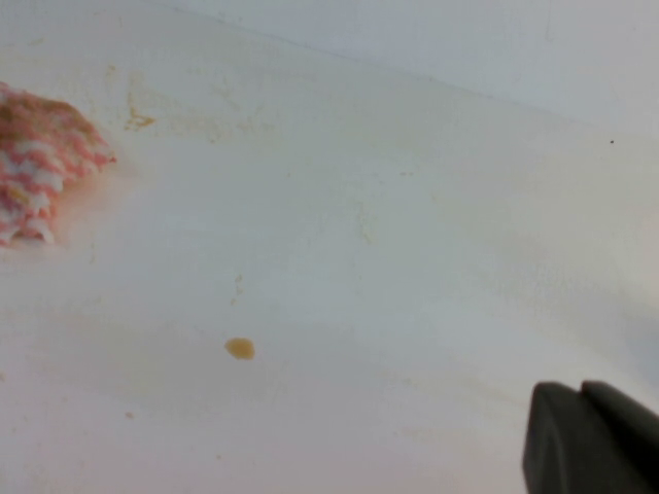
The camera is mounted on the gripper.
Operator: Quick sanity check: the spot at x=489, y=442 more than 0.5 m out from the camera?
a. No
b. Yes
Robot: a
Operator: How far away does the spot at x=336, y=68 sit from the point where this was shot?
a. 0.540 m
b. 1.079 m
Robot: a
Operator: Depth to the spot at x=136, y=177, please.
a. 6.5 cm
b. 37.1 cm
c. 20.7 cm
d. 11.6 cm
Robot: b
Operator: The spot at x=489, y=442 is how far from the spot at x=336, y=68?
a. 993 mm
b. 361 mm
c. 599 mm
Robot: b
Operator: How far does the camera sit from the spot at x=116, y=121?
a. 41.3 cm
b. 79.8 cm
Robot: a
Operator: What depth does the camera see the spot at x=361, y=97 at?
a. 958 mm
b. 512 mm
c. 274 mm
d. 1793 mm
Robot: b
